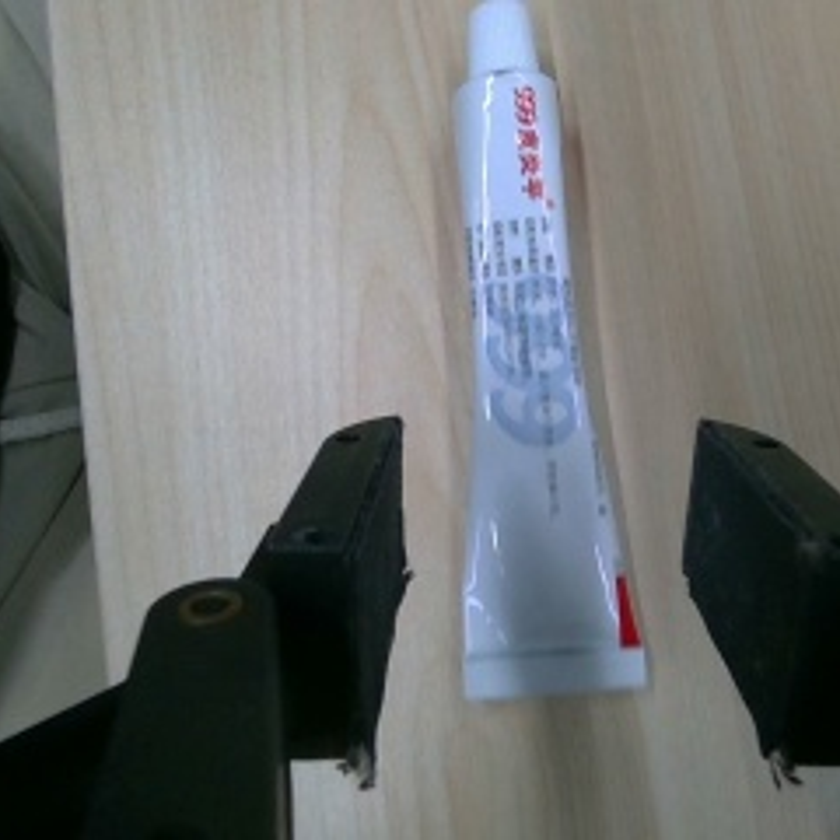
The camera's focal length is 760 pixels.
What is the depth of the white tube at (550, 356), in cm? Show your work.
Real size ≈ 11.7 cm
Edge pixels: (547, 78), (555, 693)
Size in the image = √((555 - 547)² + (693 - 78)²) = 615 px
Depth = focal length × real size / size in the image = 760 × 11.7 / 615 = 14.5 cm
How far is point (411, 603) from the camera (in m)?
0.154
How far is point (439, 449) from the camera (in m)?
0.157
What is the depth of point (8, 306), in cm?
26.0
